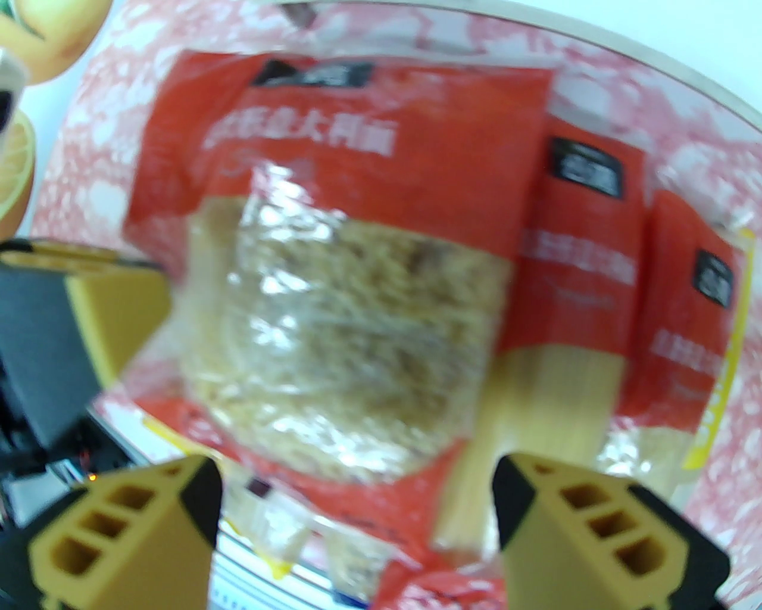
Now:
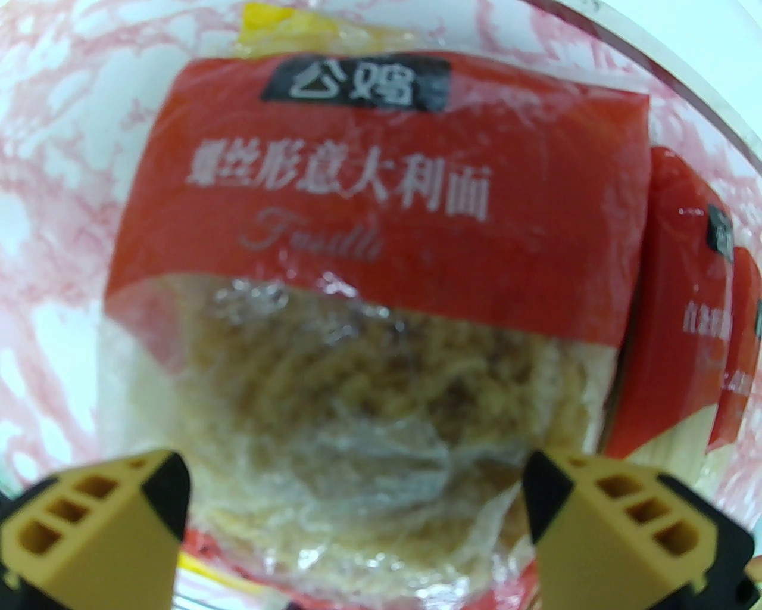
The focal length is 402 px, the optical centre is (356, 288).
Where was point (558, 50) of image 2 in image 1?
[488, 45]
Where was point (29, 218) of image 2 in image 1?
[125, 198]
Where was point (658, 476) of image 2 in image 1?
on the gripper
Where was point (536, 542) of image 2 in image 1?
on the gripper
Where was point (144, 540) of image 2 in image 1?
on the gripper
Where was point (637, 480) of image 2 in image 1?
on the gripper
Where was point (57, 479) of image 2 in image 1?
on the gripper
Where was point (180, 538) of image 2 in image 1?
on the gripper
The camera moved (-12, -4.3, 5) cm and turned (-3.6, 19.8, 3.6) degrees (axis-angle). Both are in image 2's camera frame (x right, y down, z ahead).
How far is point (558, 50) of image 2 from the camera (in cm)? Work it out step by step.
Same point in image 1: (488, 45)
Lens distortion: too large to triangulate
Depth by eye: about 18.1 cm
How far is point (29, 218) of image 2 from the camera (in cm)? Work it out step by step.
Same point in image 1: (125, 198)
Lens distortion: too large to triangulate
Depth by eye: about 17.4 cm
